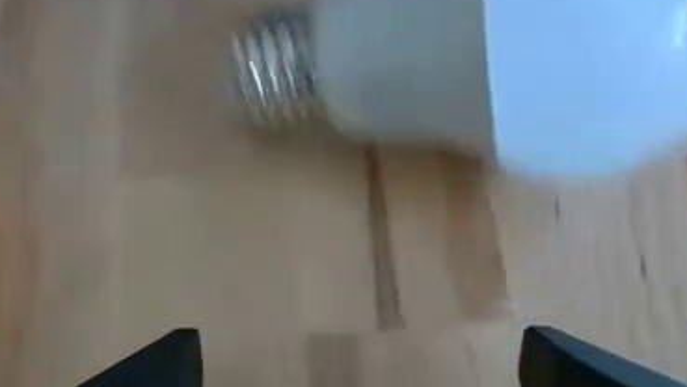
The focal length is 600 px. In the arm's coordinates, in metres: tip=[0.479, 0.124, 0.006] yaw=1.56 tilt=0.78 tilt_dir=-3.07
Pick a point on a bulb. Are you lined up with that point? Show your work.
Bulb: pixel (544, 49)
Spot straight below the gripper: (367, 365)
Error right in the image ≈ 0.029 m
Error up in the image ≈ 0.038 m
Image right, in the arm's axes = (cos(yaw), sin(yaw)) = (cos(1.56), sin(1.56)) = (0.011, 1.000)
Image up, in the arm's axes = (-sin(yaw), cos(yaw)) = (-1.000, 0.011)
Move = error right × image right + error up × image up = 0.029 × (0.011, 1.000) + 0.038 × (-1.000, 0.011) = (-0.038, 0.029) m
Goal = tip + move = (0.479, 0.124) + (-0.038, 0.029) = (0.441, 0.153) m
Length of the move = √((-0.038)² + 0.029²) = 0.048 m
Lined up (within 0.02 m)? 0.048 ≥ 0.02, so no
